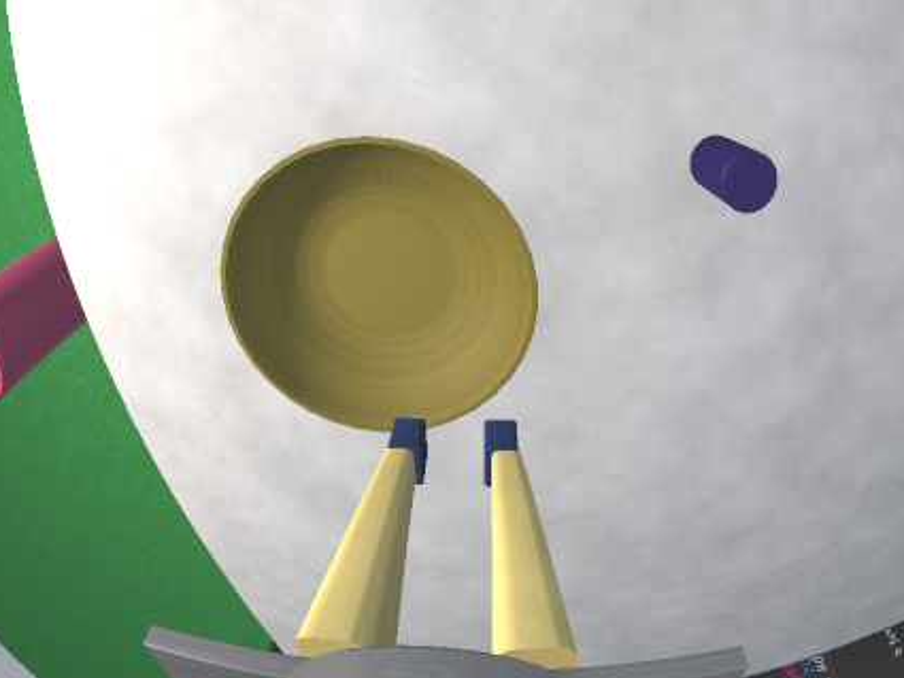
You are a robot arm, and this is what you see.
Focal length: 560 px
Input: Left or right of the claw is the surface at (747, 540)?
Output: right
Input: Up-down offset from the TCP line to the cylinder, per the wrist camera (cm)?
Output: 7.1 up
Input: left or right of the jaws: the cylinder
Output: right
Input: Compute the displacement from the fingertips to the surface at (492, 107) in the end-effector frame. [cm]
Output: 1.3 to the right, 9.3 up and 13.3 forward
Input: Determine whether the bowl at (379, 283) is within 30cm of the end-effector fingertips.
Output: Yes
